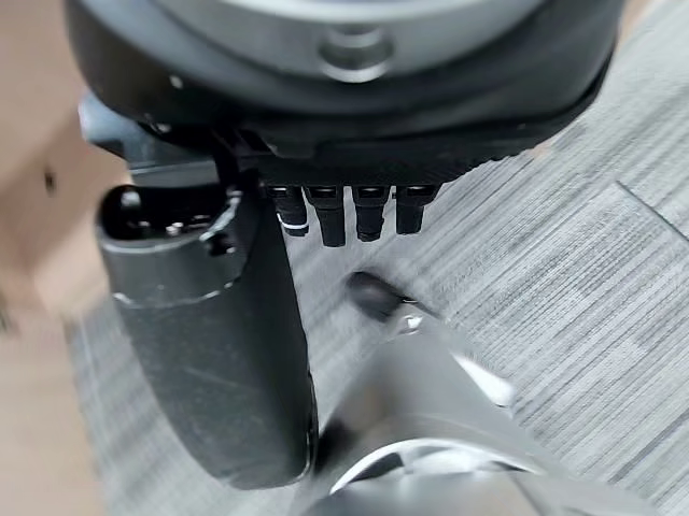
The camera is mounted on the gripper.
Prompt: Under 50 millimeters from the camera, point (360, 482)? Answer in JSON.
Response: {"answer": false}

Prompt: I'd like the distance from the camera to point (631, 16). [millimeters] Answer in JSON.
Response: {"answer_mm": 513}

Prompt: From where the camera sits, does point (556, 223) lie nearer than point (64, 299)? Answer in JSON.
Response: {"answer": true}

